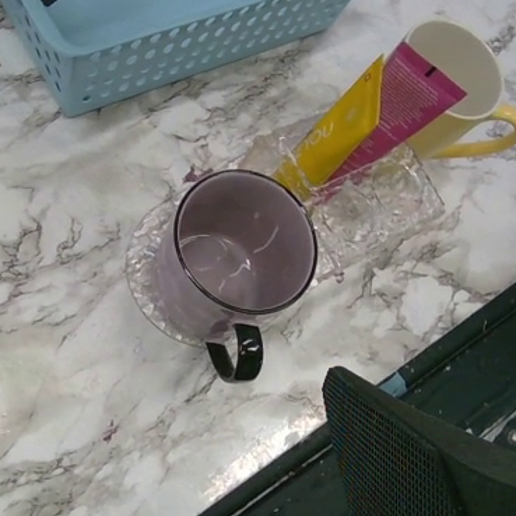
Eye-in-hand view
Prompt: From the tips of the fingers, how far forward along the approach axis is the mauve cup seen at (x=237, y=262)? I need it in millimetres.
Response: 199 mm

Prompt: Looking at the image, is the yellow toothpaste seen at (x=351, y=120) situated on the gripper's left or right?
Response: Right

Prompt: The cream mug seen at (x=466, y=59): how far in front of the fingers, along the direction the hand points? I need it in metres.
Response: 0.314 m

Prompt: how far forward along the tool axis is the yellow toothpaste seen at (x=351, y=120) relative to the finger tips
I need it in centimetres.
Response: 19.2 cm

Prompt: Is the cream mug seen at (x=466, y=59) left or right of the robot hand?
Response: Right

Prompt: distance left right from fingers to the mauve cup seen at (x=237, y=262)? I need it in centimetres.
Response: Right by 4.5 cm

